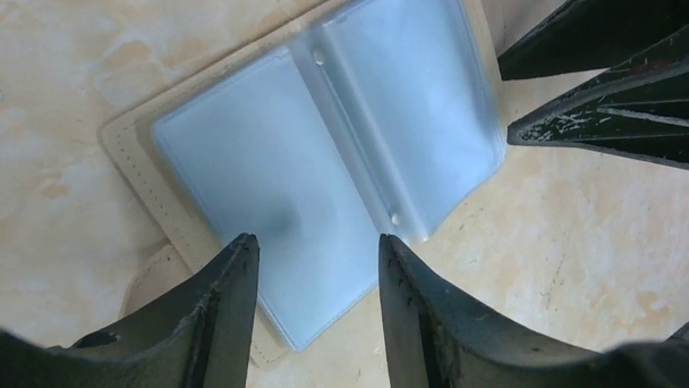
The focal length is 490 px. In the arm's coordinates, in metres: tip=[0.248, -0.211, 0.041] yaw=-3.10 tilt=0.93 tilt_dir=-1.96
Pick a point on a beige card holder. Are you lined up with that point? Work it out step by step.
Beige card holder: at (194, 245)
Going straight down, the gripper lands at: (275, 233)
Error right in the picture ≈ -0.029 m
Error up in the picture ≈ -0.003 m
Picture right, in the arm's axes = (cos(yaw), sin(yaw)) = (cos(-3.10), sin(-3.10)) = (-0.999, -0.042)
Picture up, in the arm's axes = (-sin(yaw), cos(yaw)) = (0.042, -0.999)
Move = error right · picture right + error up · picture up = -0.029 · (-0.999, -0.042) + (-0.003) · (0.042, -0.999) = (0.029, 0.004) m
Goal = tip + move = (0.248, -0.211) + (0.029, 0.004) = (0.277, -0.207) m
Distance to move = √(0.029² + 0.004²) = 0.029 m
Lined up (within 0.02 m)? 0.029 ≥ 0.02, so no
